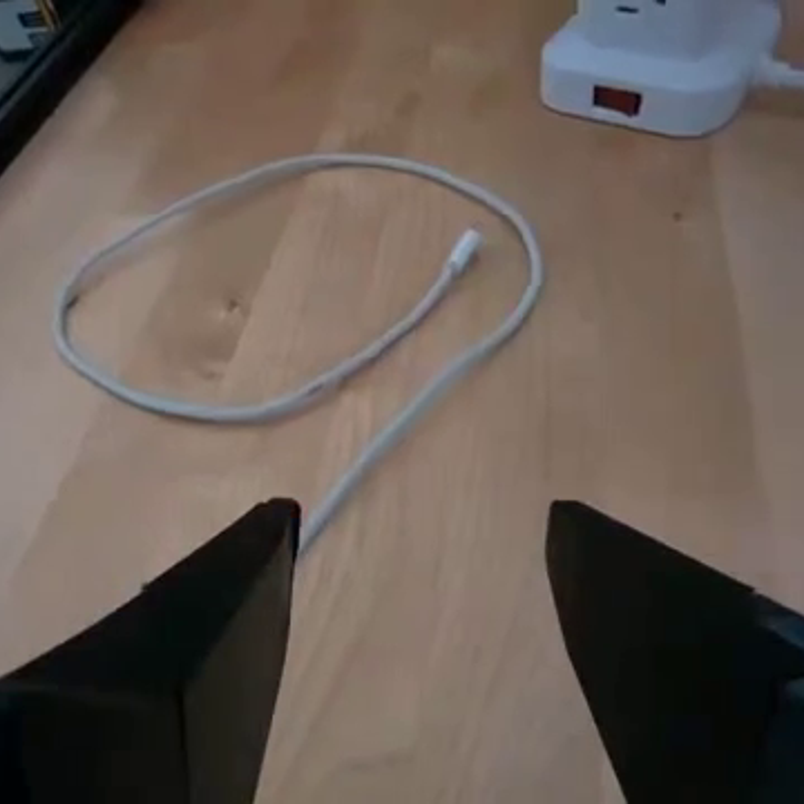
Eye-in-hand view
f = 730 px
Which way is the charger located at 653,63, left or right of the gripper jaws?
Right.

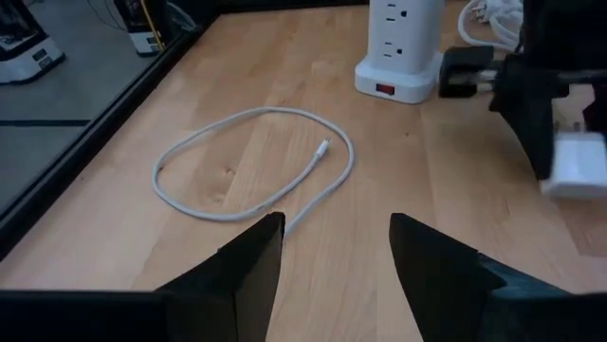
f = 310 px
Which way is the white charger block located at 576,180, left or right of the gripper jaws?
Right.

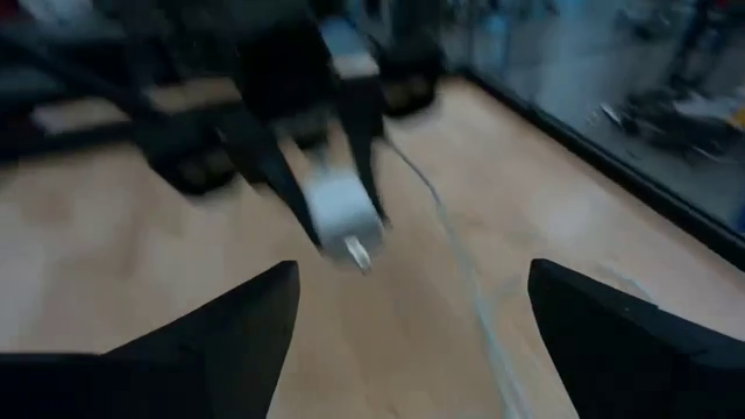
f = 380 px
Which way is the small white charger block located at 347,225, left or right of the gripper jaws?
Left.

